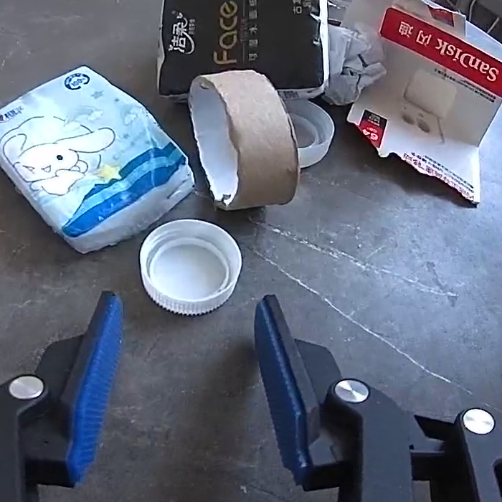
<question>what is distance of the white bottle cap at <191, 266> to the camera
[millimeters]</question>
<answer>Somewhere near 142 millimeters.</answer>
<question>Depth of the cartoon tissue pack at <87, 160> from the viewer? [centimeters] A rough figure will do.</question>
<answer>Approximately 15 centimeters.</answer>
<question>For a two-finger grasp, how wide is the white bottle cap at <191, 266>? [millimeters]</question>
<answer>32 millimeters or so.</answer>
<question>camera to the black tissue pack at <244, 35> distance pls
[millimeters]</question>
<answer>The depth is 177 millimeters.</answer>
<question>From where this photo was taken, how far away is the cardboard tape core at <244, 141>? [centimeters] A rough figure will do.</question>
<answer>Estimated at 13 centimeters.</answer>
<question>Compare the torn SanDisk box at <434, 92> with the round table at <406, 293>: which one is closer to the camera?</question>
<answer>I'd say the round table.</answer>
